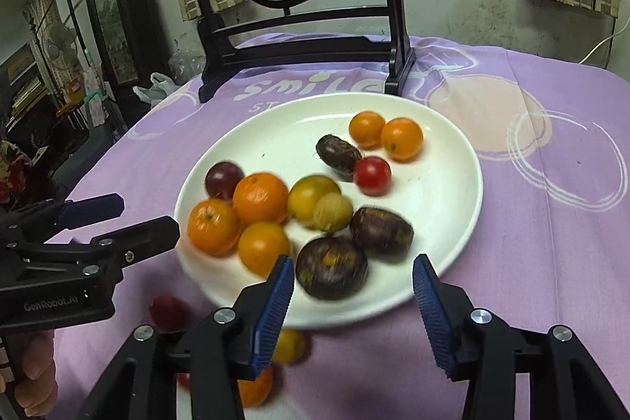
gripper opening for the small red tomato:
3.1cm.
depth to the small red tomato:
22.0cm.
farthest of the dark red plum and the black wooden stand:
The black wooden stand.
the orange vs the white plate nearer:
The orange.
